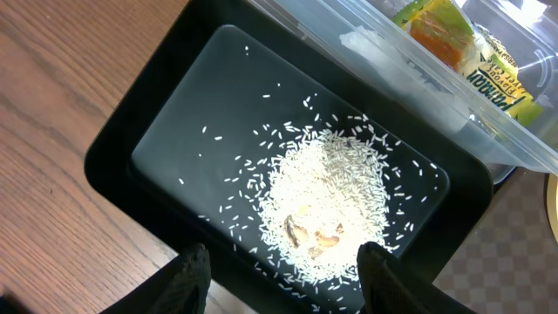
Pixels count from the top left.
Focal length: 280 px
Counting only the direction the gripper points, the black tray at 212,101 is ahead of the jaw tips by 179 millimeters.
To line the gripper up with the black tray at 212,101, it should move 61 millimeters left and 6 millimeters up.
